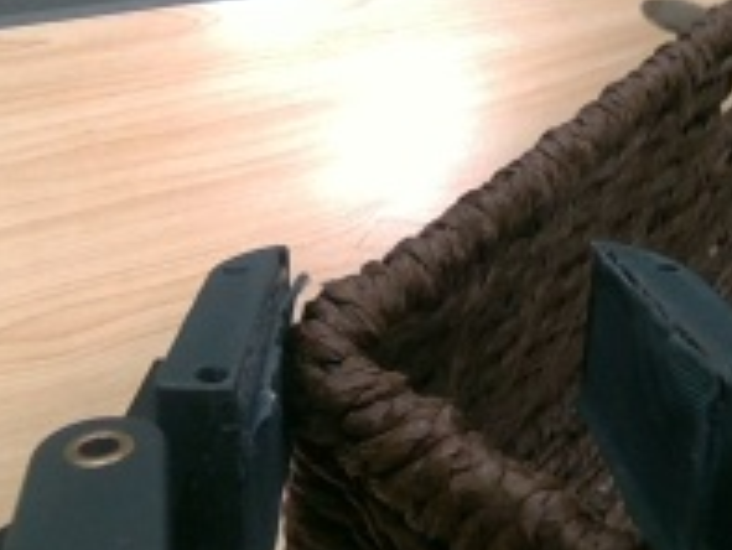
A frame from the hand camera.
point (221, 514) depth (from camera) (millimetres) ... 74
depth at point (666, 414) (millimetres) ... 82
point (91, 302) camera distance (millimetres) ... 254
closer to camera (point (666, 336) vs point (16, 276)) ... point (666, 336)
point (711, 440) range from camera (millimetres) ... 74
